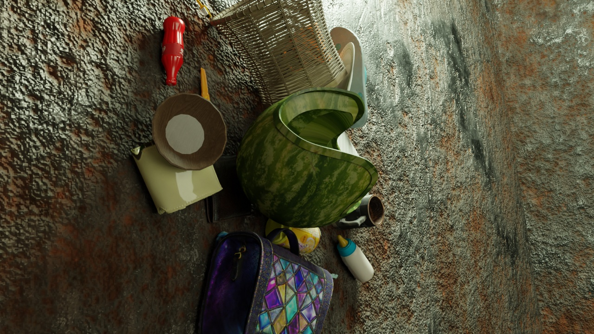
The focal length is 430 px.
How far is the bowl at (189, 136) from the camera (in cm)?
64.0
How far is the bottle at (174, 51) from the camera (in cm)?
73.4
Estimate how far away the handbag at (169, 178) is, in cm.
68.3
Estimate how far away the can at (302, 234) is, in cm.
86.9
